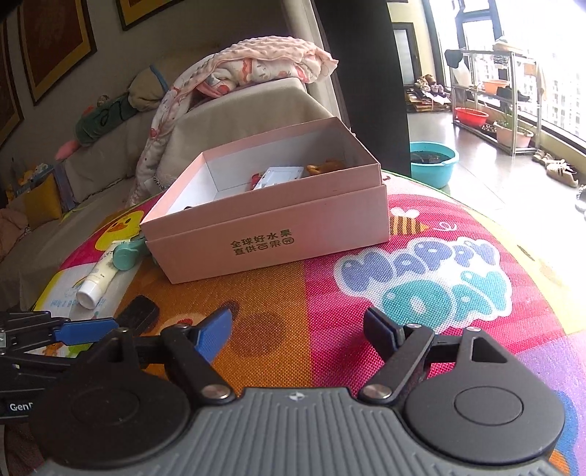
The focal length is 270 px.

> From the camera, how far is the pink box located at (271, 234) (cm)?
It's about 20.6 cm away.
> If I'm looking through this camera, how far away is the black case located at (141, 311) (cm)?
Roughly 20.3 cm from the viewpoint.
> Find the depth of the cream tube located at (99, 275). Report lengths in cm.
Its depth is about 25.1 cm.
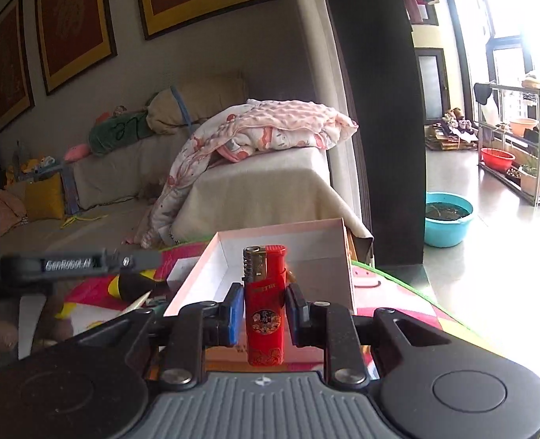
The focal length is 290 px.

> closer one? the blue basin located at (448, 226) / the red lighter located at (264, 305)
The closer one is the red lighter.
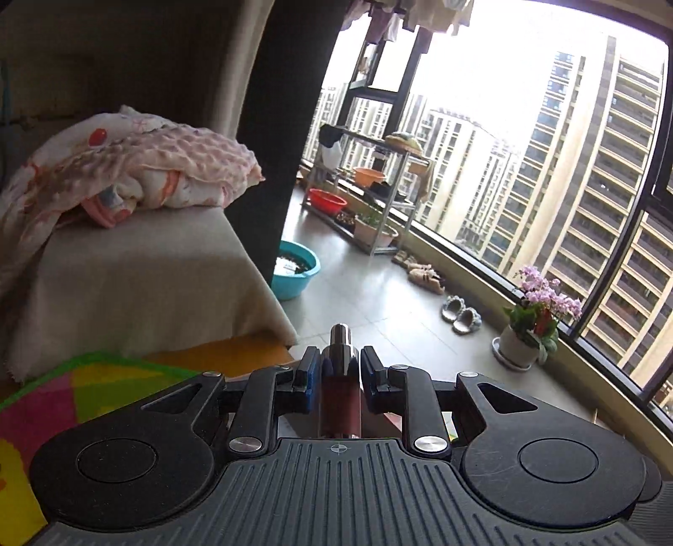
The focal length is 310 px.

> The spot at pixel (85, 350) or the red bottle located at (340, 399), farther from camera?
The spot at pixel (85, 350) is further away.
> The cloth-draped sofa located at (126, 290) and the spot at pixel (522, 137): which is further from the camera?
The more distant is the spot at pixel (522, 137).
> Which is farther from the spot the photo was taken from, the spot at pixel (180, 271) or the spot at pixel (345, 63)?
the spot at pixel (345, 63)
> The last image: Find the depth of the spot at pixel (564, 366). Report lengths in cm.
Its depth is about 142.3 cm.
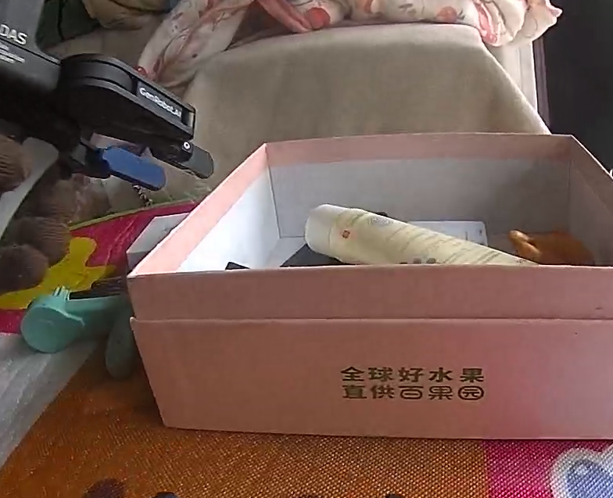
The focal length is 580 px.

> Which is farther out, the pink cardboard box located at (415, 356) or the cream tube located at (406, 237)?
The farther one is the cream tube.
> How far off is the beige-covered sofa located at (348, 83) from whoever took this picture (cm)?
Its depth is about 46.8 cm.
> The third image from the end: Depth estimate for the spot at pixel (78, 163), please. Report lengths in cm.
That's 134.9 cm.
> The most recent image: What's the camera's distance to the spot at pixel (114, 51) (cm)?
I'd say 113.8 cm.
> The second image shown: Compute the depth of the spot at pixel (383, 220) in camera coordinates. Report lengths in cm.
About 110.7 cm from the camera.
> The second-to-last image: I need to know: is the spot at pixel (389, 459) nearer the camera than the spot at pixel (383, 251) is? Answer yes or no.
yes
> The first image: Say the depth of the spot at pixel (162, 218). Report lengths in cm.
Close to 19.7 cm.
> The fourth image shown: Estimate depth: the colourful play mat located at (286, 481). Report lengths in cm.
It's 18.9 cm away.
